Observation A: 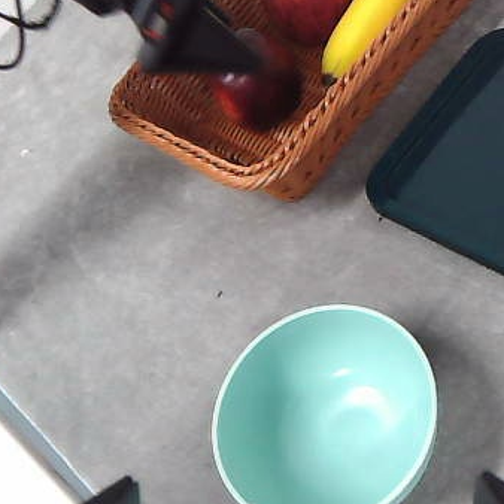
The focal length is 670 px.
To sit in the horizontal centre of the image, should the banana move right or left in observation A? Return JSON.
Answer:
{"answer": "left"}
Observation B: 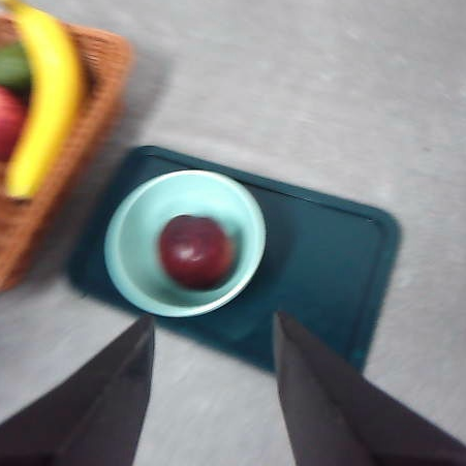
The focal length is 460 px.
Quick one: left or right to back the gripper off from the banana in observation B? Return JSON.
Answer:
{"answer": "right"}
